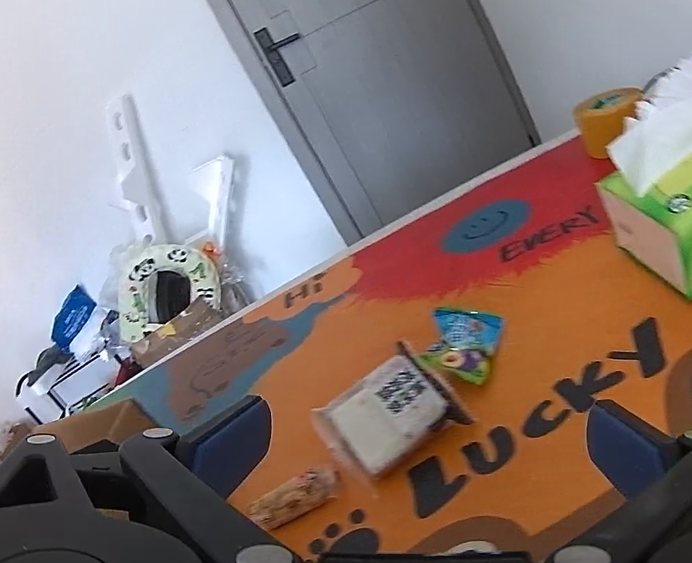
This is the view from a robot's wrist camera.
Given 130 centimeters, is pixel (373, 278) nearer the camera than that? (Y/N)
Y

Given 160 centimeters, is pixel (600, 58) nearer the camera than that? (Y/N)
Y

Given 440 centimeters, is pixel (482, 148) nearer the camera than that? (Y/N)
Y

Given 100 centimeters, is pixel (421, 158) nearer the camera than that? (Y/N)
N

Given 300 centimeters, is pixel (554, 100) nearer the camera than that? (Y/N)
Y

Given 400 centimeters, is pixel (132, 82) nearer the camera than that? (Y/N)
Y

